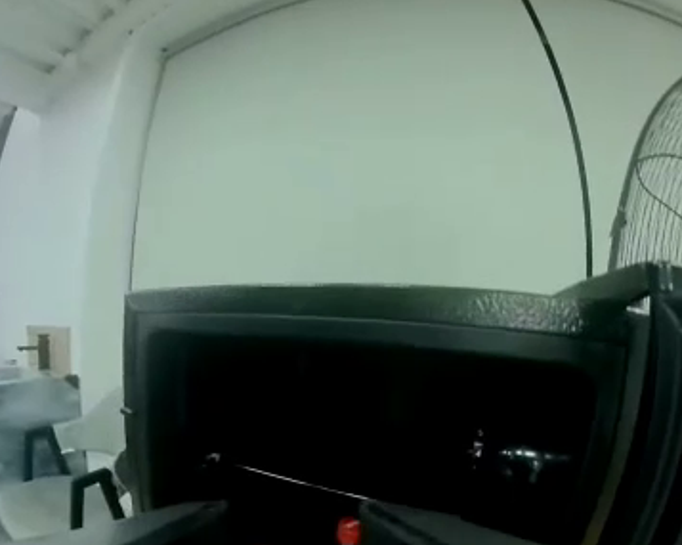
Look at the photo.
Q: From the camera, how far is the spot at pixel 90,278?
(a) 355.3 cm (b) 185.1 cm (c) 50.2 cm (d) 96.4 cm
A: d
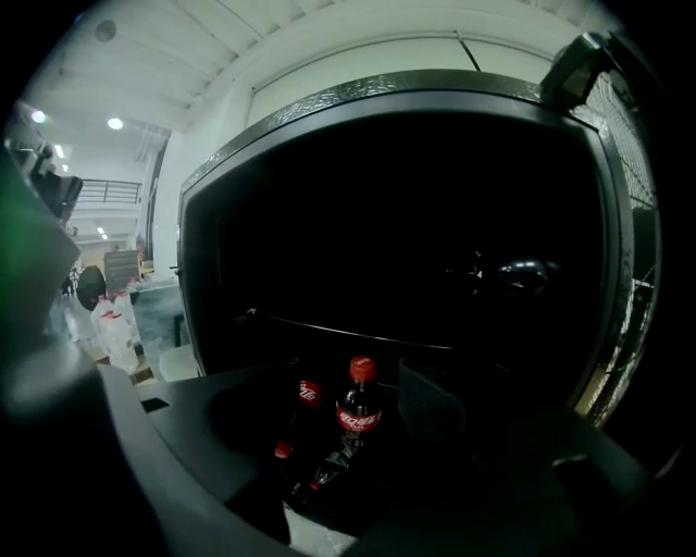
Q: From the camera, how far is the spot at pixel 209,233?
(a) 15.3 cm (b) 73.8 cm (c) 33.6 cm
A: a
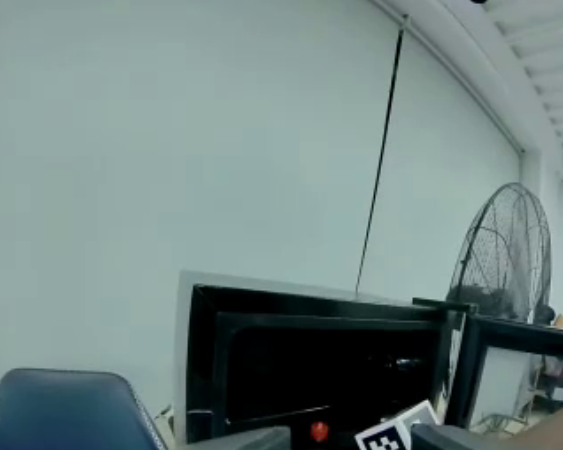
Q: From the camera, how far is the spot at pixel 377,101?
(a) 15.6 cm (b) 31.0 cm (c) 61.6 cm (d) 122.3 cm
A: d
